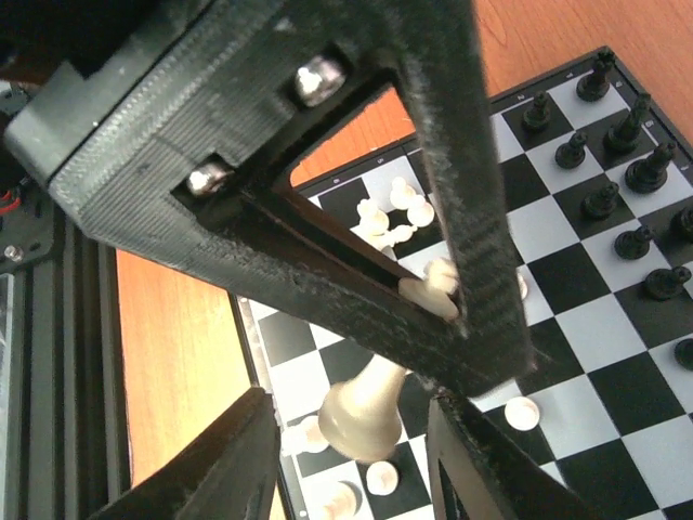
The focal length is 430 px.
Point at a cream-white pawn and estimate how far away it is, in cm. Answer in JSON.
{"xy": [381, 476], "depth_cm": 21.4}
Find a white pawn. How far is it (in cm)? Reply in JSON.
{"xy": [419, 213], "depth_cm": 25.1}
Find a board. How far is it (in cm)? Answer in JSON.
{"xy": [612, 438], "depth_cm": 20.1}
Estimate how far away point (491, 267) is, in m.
0.069
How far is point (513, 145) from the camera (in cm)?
25.8
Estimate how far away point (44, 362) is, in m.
0.317
